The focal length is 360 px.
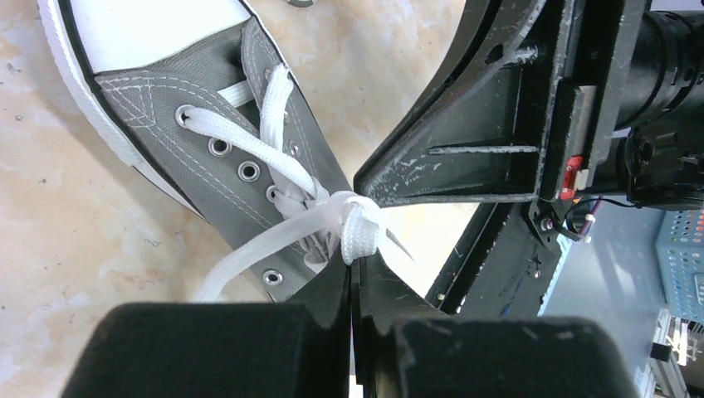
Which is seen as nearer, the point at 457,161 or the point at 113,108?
the point at 113,108

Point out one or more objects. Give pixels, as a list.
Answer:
- white laces (278, 157)

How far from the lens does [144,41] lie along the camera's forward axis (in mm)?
131

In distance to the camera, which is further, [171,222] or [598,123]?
[171,222]

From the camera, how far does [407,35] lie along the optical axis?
10.77 inches

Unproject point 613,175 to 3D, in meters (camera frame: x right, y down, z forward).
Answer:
(0.254, -0.024, 0.354)

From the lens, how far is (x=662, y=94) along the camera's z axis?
162mm

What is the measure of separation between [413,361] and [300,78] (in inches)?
8.30

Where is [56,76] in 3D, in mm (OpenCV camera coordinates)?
(-127, -52, 149)

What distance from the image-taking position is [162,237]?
0.571ft

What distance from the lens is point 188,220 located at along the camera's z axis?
0.18m

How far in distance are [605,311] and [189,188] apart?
0.59m

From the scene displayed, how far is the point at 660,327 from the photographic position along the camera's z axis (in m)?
0.68

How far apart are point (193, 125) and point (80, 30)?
0.160 feet

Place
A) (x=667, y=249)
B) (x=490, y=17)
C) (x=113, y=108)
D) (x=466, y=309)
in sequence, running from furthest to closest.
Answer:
1. (x=667, y=249)
2. (x=466, y=309)
3. (x=490, y=17)
4. (x=113, y=108)

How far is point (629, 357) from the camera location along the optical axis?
22.65 inches

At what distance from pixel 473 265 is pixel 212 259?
23.7cm

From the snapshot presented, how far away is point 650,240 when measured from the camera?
64.2 centimetres
